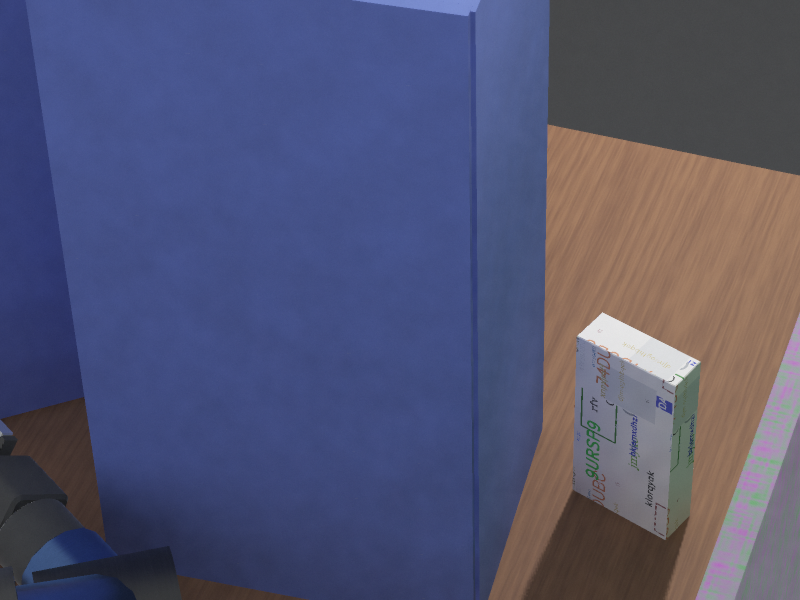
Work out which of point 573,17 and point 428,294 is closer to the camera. point 428,294
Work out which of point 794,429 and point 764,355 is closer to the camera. point 794,429
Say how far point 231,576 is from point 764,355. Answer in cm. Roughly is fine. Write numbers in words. fifty-three centimetres
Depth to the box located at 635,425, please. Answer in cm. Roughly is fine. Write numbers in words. two hundred eleven centimetres
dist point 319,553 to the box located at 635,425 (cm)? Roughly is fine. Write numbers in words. twenty-seven centimetres
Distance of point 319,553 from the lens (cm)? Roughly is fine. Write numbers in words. two hundred nine centimetres
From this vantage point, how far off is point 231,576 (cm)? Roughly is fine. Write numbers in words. two hundred fourteen centimetres
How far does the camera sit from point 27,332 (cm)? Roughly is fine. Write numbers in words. two hundred twenty-four centimetres
